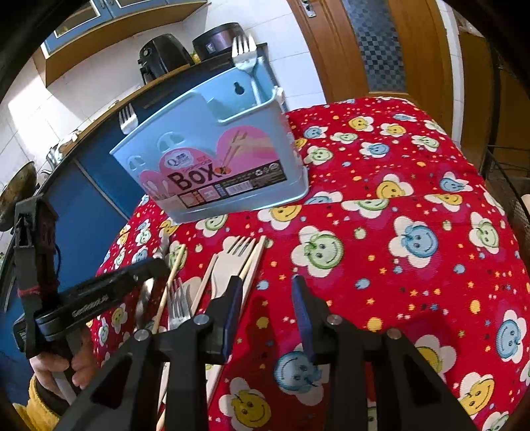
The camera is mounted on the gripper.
1. Does sliding the red smiley-flower cloth at x=398, y=234 across to the metal fork at x=128, y=117 bring it closer to the camera or take it farther from the camera? Answer in JSON.
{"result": "farther"}
2. Horizontal direction for moving the pale fork at x=231, y=261 to the red smiley-flower cloth at x=398, y=234? (left/right)
Answer in JSON.
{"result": "right"}
3. From what you can see on screen, is the light blue utensil box at x=212, y=154 up or down from the pale fork at x=231, y=261? Answer in JSON.
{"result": "up"}
4. For the metal fork at x=128, y=117, the stationary target, which direction must the light blue utensil box at x=212, y=154 be moved horizontally in the image? Answer in JSON.
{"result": "left"}
5. When the red smiley-flower cloth at x=398, y=234 is moved to the light blue utensil box at x=212, y=154, is the motion up or down in the image? Answer in JSON.
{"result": "up"}
6. Toward the metal fork at x=128, y=117, does the red smiley-flower cloth at x=398, y=234 need to move up or down in the image? Answer in JSON.
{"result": "up"}
